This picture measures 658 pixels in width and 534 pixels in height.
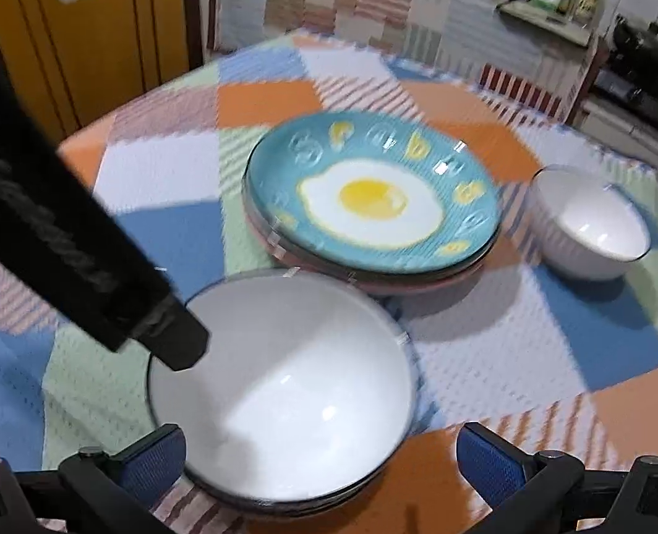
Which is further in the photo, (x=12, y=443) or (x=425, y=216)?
(x=425, y=216)

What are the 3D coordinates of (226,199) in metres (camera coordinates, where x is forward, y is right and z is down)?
(0.394, -0.089, -0.060)

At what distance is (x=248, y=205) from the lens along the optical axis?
0.33 metres

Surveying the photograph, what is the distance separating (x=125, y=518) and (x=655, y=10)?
183.6cm

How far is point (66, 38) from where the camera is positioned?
0.56m

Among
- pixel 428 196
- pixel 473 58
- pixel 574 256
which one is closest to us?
pixel 574 256

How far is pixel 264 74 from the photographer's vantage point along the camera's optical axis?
1.928 ft

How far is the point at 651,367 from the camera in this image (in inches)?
12.39

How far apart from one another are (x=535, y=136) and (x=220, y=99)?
0.41 meters

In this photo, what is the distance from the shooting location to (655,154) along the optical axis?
1079mm

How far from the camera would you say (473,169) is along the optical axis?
382 millimetres

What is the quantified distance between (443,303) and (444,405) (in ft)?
0.28

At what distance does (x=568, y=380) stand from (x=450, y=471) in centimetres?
12.3

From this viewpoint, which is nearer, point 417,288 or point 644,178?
point 417,288

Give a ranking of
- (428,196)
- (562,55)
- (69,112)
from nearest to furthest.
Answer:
(428,196)
(69,112)
(562,55)

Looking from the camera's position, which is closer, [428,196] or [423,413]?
[423,413]

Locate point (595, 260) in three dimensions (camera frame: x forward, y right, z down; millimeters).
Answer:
(321, 209, -11)

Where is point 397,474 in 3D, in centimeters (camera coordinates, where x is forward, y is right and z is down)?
(24.2, 4.0, 11.7)

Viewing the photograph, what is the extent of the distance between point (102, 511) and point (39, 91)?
69.6cm

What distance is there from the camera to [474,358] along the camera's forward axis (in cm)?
30.5

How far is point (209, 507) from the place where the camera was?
0.22 meters

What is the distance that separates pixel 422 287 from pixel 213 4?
5.732 ft

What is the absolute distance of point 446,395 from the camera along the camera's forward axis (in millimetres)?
283
